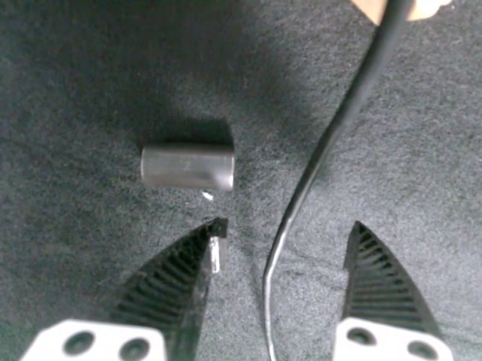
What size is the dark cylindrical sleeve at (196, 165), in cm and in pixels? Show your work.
Real size ≈ 4.2 cm
Edge pixels: (141, 162), (233, 168)
Size in pixels = √((233 − 141)² + (168 − 162)²) = 92 px
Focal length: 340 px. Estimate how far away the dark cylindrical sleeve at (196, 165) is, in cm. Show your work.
Depth = focal length × real size / size in pixels = 340 × 4.2 / 92 = 15.5 cm
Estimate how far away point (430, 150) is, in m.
0.160
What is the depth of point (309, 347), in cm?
19.7
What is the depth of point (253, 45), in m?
0.146
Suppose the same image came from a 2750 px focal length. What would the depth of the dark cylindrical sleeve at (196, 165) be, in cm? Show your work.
Depth = focal length × real size / size in pixels = 2750 × 4.2 / 92 = 125.5 cm
